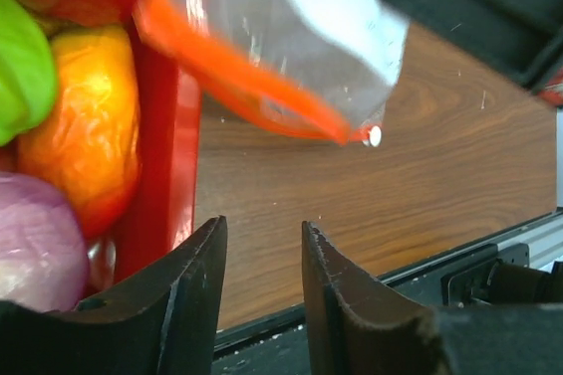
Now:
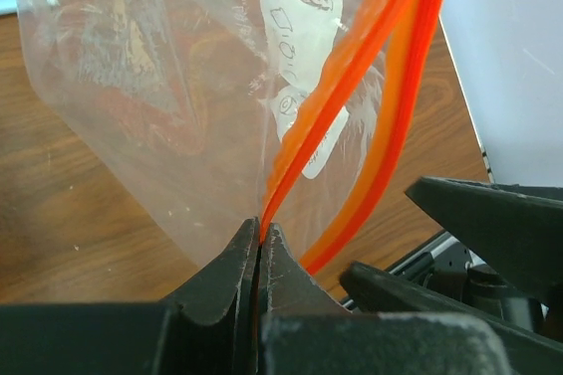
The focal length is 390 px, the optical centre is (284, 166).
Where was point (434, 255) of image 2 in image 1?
[499, 248]
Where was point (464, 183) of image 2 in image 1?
moved
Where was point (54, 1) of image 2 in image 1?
out of view
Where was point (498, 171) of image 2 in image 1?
[561, 191]
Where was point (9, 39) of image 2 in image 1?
out of view
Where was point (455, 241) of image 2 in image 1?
[519, 242]
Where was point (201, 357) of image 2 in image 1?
on the gripper
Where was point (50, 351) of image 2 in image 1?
on the gripper
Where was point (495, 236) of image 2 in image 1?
moved
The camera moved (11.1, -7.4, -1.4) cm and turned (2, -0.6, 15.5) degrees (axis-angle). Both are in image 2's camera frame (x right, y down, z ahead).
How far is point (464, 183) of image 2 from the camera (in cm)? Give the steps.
Same point in image 1: it moved, so can't triangulate
Estimated depth ≈ 16.8 cm
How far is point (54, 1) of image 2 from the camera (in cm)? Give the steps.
Same point in image 1: out of view, so can't triangulate
Estimated depth ≈ 31.0 cm
